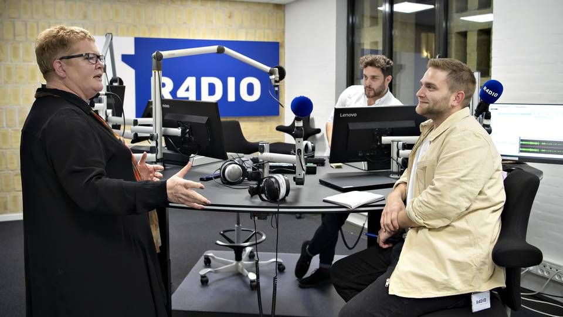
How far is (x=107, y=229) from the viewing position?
172 centimetres

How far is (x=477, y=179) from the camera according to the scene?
1.83 meters

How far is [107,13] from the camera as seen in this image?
18.0ft

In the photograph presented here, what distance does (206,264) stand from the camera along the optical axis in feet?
12.8

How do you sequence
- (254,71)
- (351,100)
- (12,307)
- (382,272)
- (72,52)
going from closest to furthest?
(72,52)
(382,272)
(12,307)
(351,100)
(254,71)

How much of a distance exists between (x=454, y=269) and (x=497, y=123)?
1773 mm

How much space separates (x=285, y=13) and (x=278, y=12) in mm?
99

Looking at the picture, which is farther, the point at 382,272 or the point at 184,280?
the point at 184,280

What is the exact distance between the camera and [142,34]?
5707 mm

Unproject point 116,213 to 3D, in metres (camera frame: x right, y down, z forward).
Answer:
(-0.51, 0.17, 1.60)

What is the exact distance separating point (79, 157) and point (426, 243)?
1231 mm

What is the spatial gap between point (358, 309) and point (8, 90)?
4635 mm

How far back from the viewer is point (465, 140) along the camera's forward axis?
1.88 m

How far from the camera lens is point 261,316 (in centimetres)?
279

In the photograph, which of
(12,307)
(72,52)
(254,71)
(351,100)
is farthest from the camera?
(254,71)

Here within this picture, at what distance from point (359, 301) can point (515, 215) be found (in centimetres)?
66

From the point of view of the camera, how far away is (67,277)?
1679 mm

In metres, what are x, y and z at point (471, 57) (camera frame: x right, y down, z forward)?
(1.55, -0.82, 4.18)

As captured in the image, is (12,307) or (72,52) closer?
(72,52)

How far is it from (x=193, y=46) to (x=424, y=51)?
2.62 m

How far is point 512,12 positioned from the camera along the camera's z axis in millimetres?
3502

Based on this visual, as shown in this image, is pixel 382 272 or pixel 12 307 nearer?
pixel 382 272

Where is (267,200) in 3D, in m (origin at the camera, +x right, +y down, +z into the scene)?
(-0.06, 0.18, 2.25)
